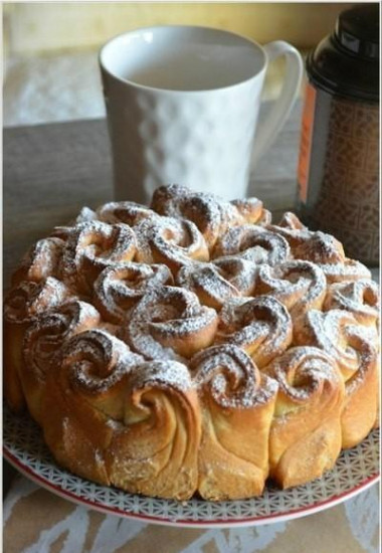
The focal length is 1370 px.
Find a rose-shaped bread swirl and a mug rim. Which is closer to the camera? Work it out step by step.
Rose-shaped bread swirl: at (232, 423), depth ≈ 58.3 cm
Mug rim: at (180, 90), depth ≈ 78.5 cm
Depths: 58.3 < 78.5
Closer to the camera: rose-shaped bread swirl
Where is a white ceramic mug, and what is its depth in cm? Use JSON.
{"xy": [190, 108], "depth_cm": 73.0}
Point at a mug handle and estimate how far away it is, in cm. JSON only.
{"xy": [283, 97], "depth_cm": 79.0}
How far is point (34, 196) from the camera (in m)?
0.83
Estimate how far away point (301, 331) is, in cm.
60.9
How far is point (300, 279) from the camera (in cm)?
63.3
